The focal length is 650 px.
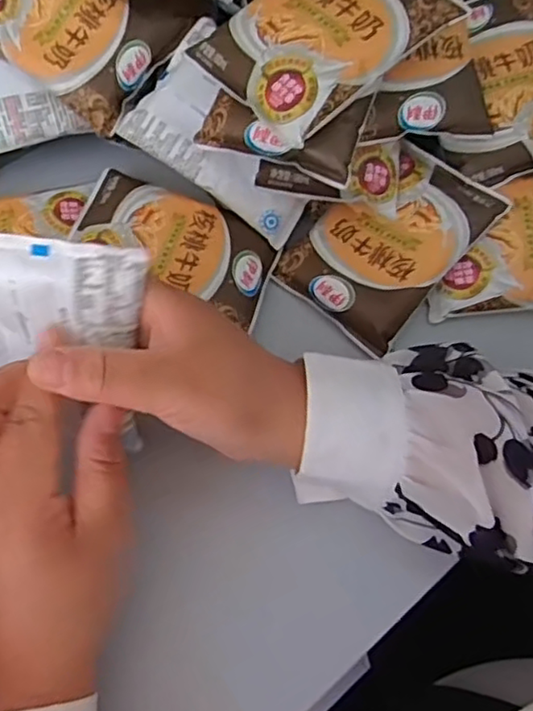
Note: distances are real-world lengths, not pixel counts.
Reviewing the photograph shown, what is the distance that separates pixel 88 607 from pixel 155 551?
0.310 feet

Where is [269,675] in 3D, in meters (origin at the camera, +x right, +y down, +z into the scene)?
(0.002, 0.181, 0.363)

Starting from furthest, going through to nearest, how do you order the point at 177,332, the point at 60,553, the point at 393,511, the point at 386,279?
the point at 386,279, the point at 393,511, the point at 177,332, the point at 60,553

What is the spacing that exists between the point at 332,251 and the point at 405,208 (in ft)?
0.175

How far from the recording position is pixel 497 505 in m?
0.317

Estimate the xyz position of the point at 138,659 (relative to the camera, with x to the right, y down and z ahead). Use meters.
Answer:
(-0.070, 0.168, 0.354)

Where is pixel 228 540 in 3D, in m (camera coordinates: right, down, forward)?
(-0.022, 0.108, 0.376)

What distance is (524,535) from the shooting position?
317 millimetres

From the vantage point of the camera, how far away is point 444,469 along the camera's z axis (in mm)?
306

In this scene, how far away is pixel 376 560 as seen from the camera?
0.366m

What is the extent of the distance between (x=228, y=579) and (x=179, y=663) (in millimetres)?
52

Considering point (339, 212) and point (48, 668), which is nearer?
point (48, 668)

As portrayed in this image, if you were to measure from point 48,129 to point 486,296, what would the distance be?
0.304 m

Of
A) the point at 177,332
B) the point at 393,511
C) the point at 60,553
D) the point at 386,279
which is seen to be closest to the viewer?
the point at 60,553

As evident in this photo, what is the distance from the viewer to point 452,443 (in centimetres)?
30.3

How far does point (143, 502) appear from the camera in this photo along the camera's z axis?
1.216 feet

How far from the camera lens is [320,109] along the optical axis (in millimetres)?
353

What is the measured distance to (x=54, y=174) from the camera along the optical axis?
0.459 m

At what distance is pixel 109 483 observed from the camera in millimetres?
282

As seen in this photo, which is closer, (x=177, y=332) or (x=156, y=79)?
(x=177, y=332)

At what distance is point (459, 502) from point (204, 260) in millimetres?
211

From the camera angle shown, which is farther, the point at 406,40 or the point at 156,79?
the point at 156,79

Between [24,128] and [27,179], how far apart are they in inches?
1.72
